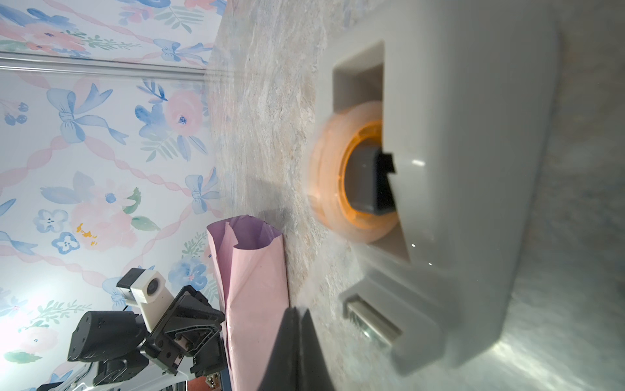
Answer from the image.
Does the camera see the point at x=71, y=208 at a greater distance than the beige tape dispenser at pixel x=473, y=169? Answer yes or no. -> Yes
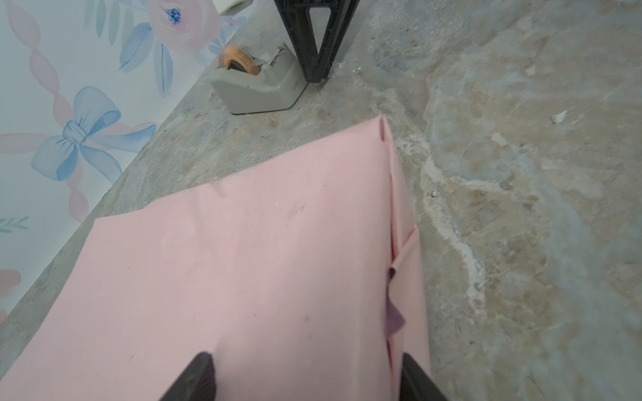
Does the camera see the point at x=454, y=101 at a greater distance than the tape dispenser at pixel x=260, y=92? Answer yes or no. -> No
